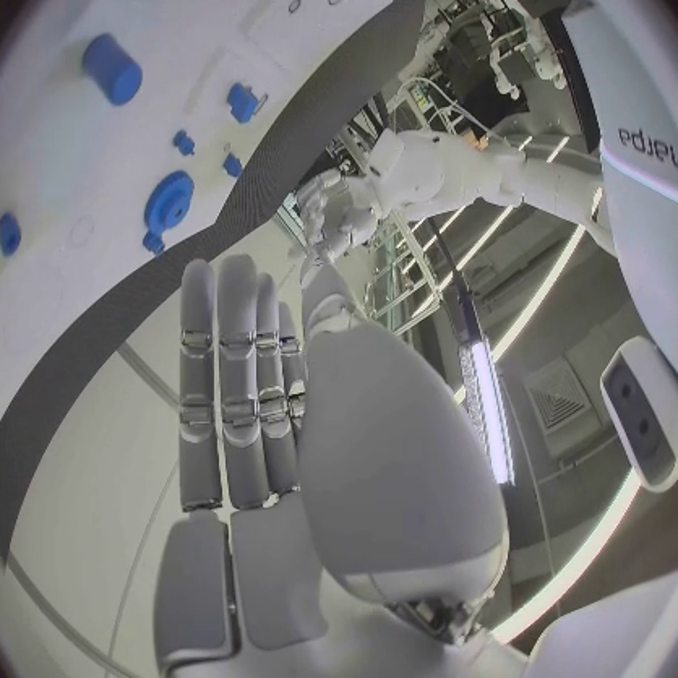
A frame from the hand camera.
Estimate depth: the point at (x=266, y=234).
128.1 centimeters
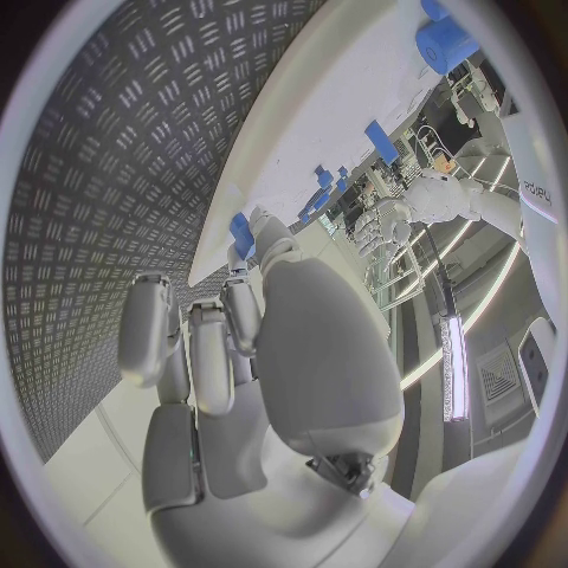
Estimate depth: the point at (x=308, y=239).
145.9 centimeters
